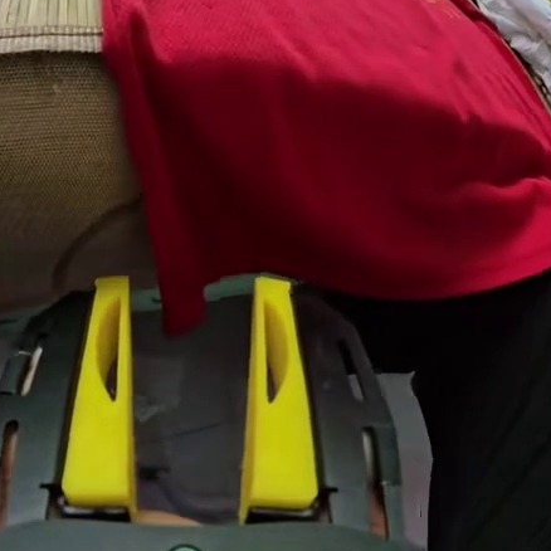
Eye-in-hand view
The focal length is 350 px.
[request] From where this photo was taken, how far away is the spot at pixel column 448, row 200, in cm? A rough figure will do. Answer in JSON.
[reply] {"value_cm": 25}
[request] how much further is the spot at pixel column 380, row 78 than the spot at pixel column 72, row 195 from the cam
Measure in cm. A rough figure will do. Answer in JSON.
[reply] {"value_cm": 4}
[request] The spot at pixel column 352, row 33 — depth, in cm? A rough figure will do. Answer in JSON.
[reply] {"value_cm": 19}
